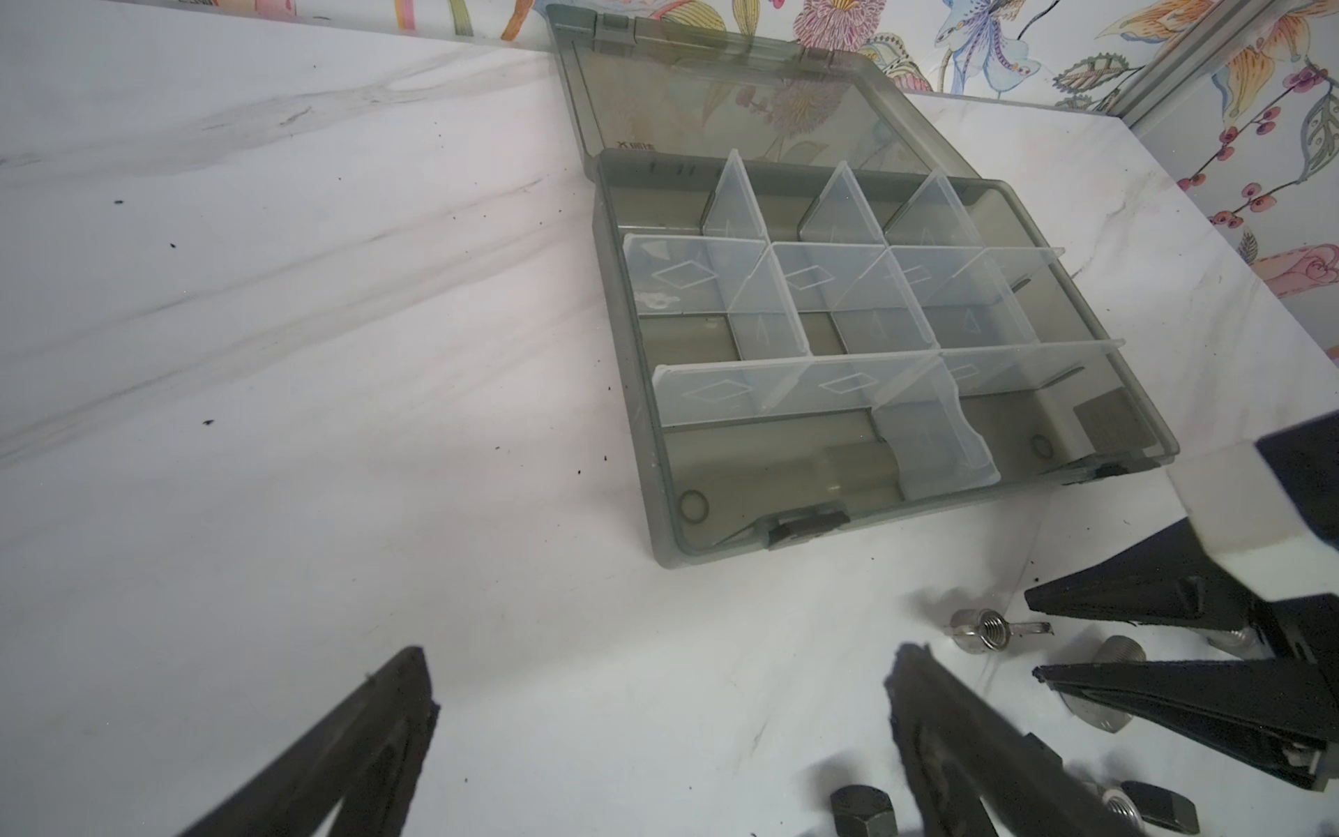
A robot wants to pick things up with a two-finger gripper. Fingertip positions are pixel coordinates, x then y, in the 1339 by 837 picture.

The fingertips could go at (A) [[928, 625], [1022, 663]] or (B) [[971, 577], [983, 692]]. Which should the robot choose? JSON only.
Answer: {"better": "B", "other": "blocked"}

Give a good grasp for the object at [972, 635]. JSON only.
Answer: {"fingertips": [[961, 583], [990, 681]]}

